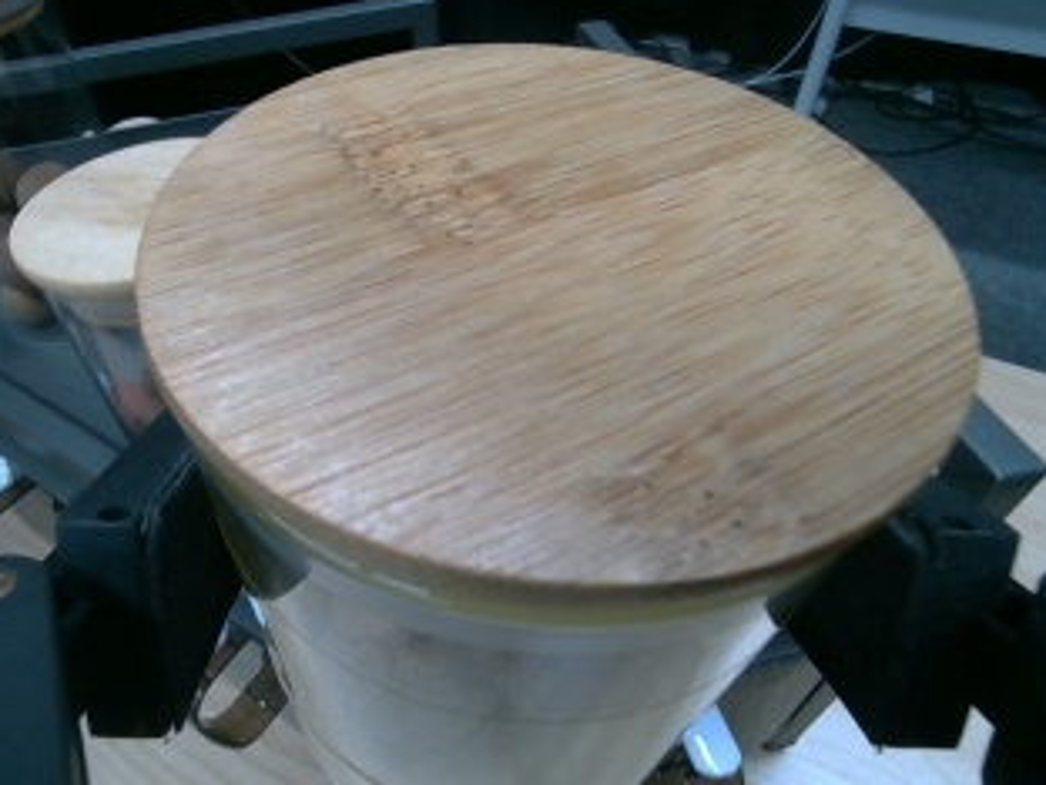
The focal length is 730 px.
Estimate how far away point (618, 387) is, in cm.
5.7
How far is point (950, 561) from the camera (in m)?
0.065
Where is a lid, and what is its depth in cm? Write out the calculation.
Position in the image: (558, 313)
Edge pixels: (142, 327), (973, 327)
Size in the image = 973 − 142 = 831 px
Actual size ≈ 7.0 cm
Depth = focal length × actual size / size in the image = 730 × 7.0 / 831 = 6.1 cm
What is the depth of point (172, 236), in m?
0.068
